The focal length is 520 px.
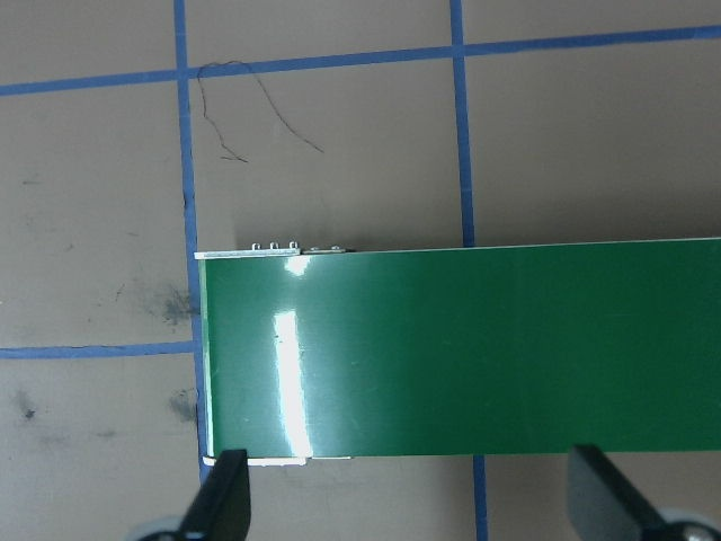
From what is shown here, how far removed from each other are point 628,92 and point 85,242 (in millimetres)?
491

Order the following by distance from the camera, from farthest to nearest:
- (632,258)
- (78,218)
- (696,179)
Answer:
(78,218) → (696,179) → (632,258)

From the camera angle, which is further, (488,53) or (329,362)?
(488,53)

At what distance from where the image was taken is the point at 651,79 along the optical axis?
435 mm

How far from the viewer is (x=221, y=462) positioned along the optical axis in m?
0.135

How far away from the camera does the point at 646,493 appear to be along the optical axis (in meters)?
0.440

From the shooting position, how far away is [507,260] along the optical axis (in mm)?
378

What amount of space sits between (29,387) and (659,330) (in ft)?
1.749

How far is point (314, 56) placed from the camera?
45.3 centimetres

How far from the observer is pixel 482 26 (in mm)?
443

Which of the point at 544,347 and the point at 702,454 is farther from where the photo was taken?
the point at 702,454

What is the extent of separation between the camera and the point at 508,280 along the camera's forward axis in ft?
1.242

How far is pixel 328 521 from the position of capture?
0.459m

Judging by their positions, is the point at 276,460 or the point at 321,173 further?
the point at 321,173

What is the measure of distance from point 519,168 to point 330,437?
0.269 metres

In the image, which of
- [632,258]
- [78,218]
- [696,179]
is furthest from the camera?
[78,218]

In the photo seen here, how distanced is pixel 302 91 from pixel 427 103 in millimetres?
109

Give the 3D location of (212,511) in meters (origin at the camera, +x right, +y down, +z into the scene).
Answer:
(-0.034, 0.053, 0.113)

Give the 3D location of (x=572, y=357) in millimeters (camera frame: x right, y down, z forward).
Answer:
(149, 65, 376)

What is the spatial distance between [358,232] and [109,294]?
232 mm

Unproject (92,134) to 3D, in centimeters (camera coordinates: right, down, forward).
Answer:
(-24.7, -11.9, 46.8)

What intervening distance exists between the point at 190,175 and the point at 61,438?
0.883ft

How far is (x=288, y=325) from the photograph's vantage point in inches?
15.34
